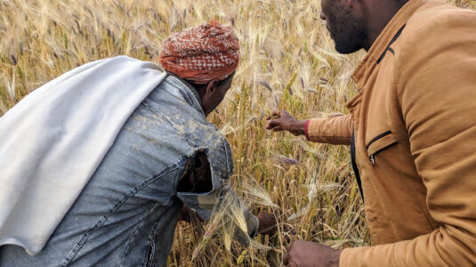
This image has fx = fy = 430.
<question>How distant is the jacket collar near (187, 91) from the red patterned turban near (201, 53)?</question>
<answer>0.13 m</answer>
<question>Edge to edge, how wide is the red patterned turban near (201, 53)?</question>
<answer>0.26 m</answer>
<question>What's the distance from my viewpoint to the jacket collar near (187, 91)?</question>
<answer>1.36 m</answer>
